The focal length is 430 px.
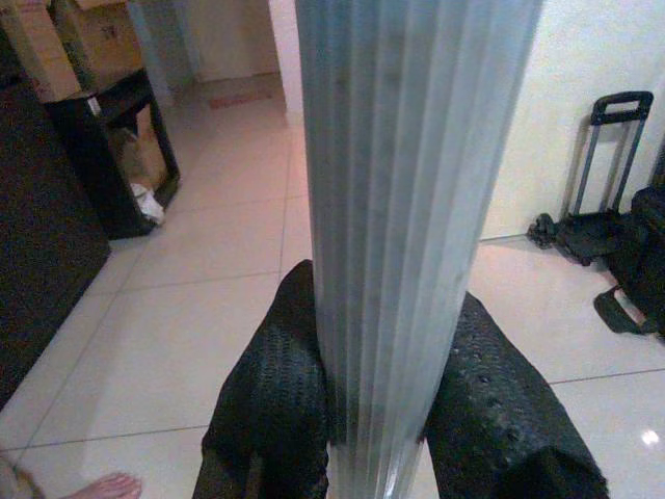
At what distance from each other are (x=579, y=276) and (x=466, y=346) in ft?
3.820

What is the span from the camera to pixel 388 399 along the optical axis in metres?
0.064

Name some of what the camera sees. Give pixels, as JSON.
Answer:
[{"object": "broom handle", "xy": [404, 228]}]

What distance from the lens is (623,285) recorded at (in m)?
1.020

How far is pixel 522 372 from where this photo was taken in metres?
0.065

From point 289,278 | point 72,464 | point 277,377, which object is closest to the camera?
point 277,377

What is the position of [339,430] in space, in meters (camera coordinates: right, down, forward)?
(0.001, 0.030, 0.069)

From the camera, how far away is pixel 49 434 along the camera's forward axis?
3.193ft

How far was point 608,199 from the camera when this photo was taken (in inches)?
46.28

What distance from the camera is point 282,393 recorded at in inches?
2.31

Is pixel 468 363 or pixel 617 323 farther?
pixel 617 323

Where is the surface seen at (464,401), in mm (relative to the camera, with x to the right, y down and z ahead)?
(19, 23, 61)

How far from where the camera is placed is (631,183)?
3.774 ft

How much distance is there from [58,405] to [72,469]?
0.703ft

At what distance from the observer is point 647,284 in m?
0.961

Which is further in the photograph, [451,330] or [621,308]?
[621,308]

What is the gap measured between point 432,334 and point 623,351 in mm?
1039

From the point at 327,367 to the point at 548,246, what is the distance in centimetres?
126.3
